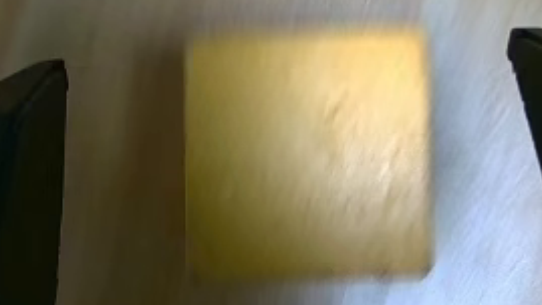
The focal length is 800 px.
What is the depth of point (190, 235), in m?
0.122
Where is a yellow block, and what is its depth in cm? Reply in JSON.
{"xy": [307, 126], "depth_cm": 12.4}
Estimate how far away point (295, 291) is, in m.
0.157
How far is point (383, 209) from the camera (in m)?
0.122
